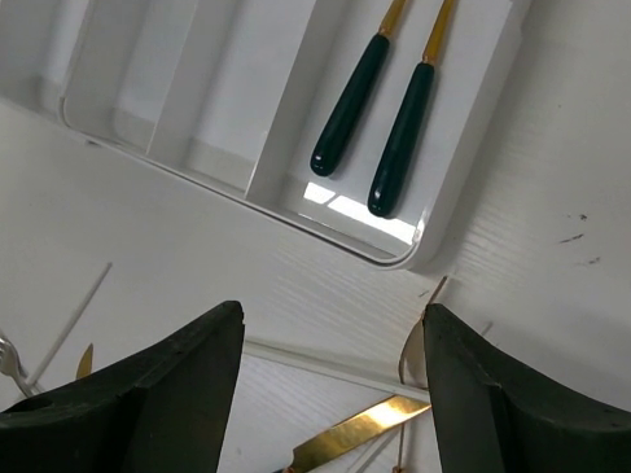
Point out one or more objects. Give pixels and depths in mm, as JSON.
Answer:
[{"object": "gold knife", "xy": [354, 441], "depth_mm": 280}]

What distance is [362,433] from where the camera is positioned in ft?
0.91

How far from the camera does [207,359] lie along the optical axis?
0.12m

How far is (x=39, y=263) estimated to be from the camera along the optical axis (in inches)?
16.88

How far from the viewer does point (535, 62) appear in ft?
0.83

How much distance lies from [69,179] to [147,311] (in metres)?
0.13

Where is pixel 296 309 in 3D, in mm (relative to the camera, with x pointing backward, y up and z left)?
(-311, -44, 12)

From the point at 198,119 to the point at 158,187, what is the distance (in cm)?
5.9

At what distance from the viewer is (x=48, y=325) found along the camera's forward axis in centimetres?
42.0

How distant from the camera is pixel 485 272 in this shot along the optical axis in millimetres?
259

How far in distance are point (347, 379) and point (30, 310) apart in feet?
0.96

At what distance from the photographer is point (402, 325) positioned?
27.9 cm

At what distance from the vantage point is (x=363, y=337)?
0.949 ft

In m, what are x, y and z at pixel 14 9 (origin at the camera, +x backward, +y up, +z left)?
(-0.405, 0.173, 0.229)

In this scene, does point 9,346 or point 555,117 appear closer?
point 555,117

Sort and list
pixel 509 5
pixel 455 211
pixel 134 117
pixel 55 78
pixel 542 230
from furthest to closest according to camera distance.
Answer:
pixel 55 78
pixel 134 117
pixel 455 211
pixel 542 230
pixel 509 5

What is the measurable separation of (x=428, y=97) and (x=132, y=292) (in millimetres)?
248
